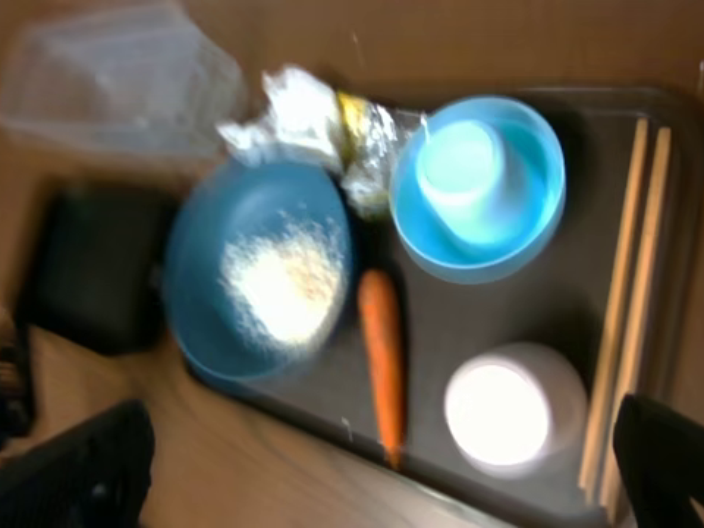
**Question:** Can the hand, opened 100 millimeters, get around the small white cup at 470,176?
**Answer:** yep

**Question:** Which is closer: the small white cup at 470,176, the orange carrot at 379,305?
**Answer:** the small white cup

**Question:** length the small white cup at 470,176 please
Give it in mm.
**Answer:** 85 millimeters

